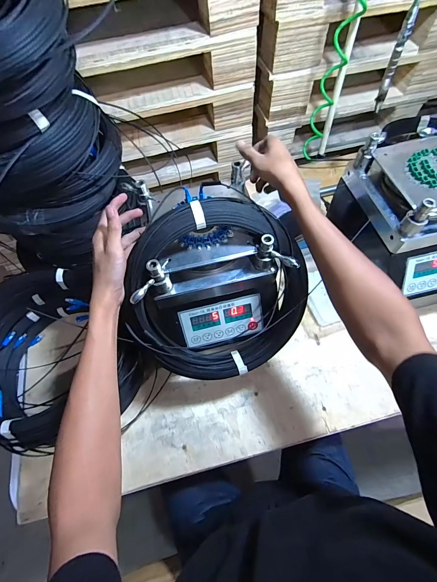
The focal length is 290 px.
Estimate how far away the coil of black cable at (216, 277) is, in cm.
48.4
